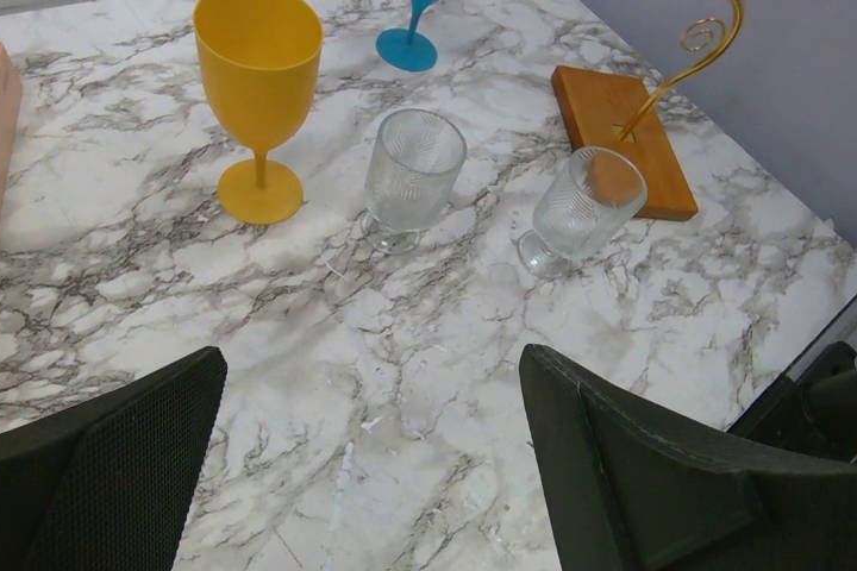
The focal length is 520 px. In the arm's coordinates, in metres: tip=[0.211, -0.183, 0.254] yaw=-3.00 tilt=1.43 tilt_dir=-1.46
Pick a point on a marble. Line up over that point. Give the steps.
Marble: pixel (368, 472)
Going straight down, the gripper lands at: (311, 502)
Error right in the picture ≈ 0.039 m
Error up in the picture ≈ 0.021 m
Picture right, in the arm's axes = (cos(yaw), sin(yaw)) = (cos(-3.00), sin(-3.00)) = (-0.990, -0.141)
Picture up, in the arm's axes = (-sin(yaw), cos(yaw)) = (0.141, -0.990)
Move = error right * picture right + error up * picture up = 0.039 * (-0.990, -0.141) + 0.021 * (0.141, -0.990) = (-0.036, -0.026) m
Target = tip + move = (0.211, -0.183) + (-0.036, -0.026) = (0.175, -0.209) m
Length of the move = sqrt((-0.036)^2 + (-0.026)^2) = 0.044 m
Lined up before moving (within 0.02 m)? 0.044 >= 0.02, so no
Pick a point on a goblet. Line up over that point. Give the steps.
Goblet: pixel (256, 36)
Going straight down, the gripper lands at: (311, 502)
Error right in the picture ≈ -0.071 m
Error up in the picture ≈ 0.282 m
Picture right, in the arm's axes = (cos(yaw), sin(yaw)) = (cos(-3.00), sin(-3.00)) = (-0.990, -0.141)
Picture up, in the arm's axes = (-sin(yaw), cos(yaw)) = (0.141, -0.990)
Move = error right * picture right + error up * picture up = -0.071 * (-0.990, -0.141) + 0.282 * (0.141, -0.990) = (0.110, -0.269) m
Target = tip + move = (0.211, -0.183) + (0.110, -0.269) = (0.321, -0.452) m
Length of the move = sqrt(0.110^2 + (-0.269)^2) = 0.291 m
Lined up before moving (within 0.02 m)? 0.291 >= 0.02, so no
